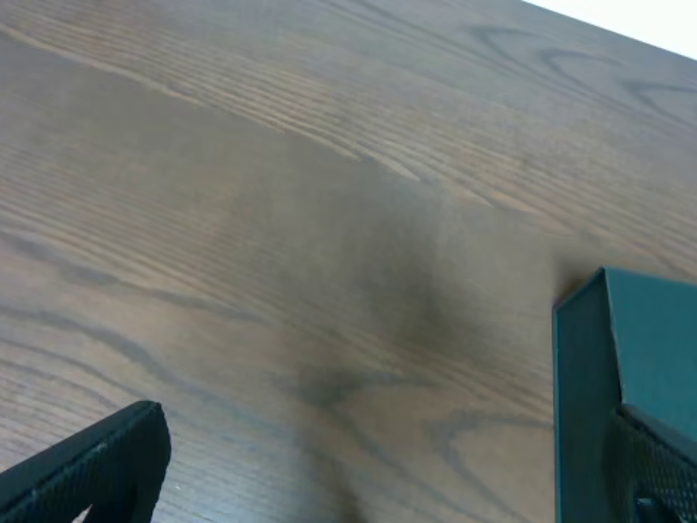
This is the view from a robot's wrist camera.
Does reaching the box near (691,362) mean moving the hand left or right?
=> right
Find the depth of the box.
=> 30.5 cm
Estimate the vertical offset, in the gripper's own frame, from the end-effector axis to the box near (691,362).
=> 12.1 cm down
